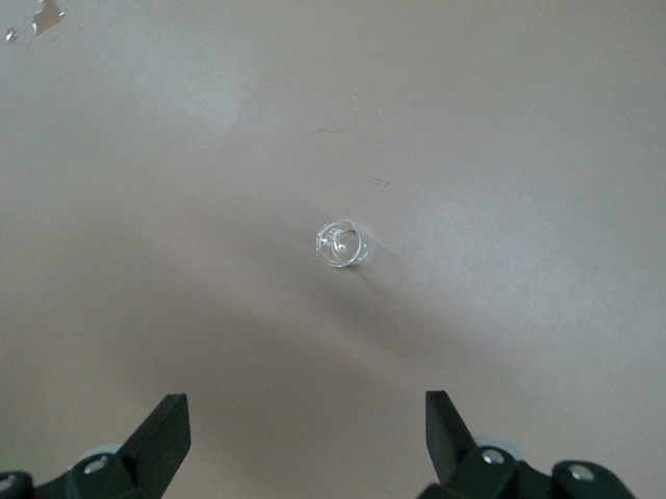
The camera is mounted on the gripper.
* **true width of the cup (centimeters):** 6.3
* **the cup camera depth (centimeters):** 47.8
